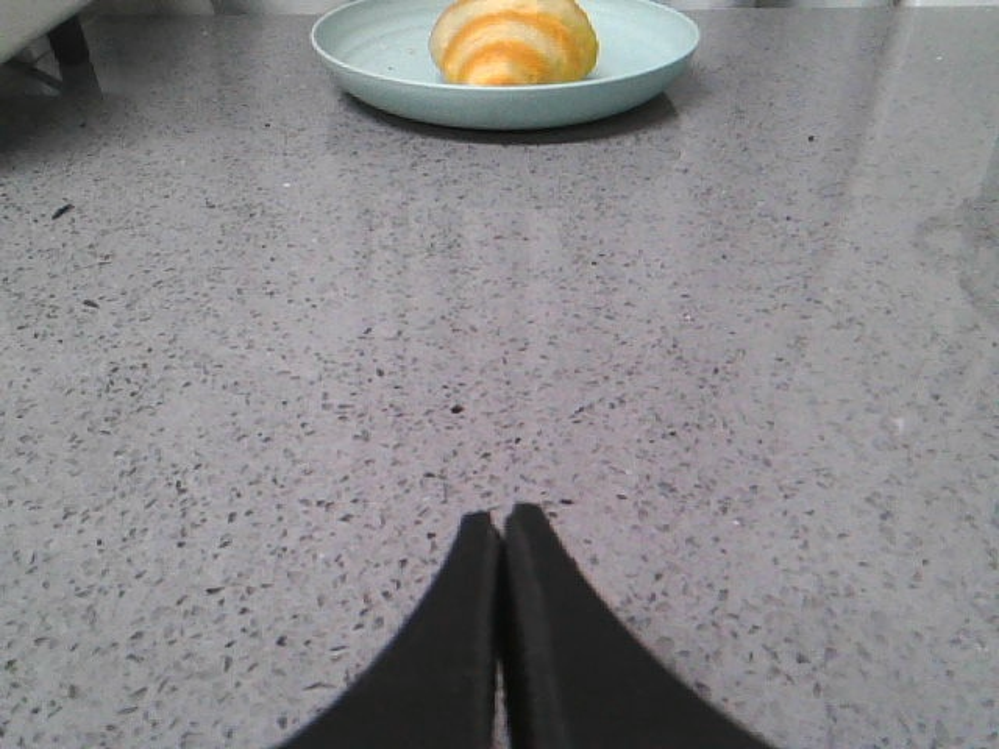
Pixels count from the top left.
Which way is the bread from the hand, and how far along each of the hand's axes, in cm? 0.5 centimeters left, 8.2 centimeters up, 27.9 centimeters forward
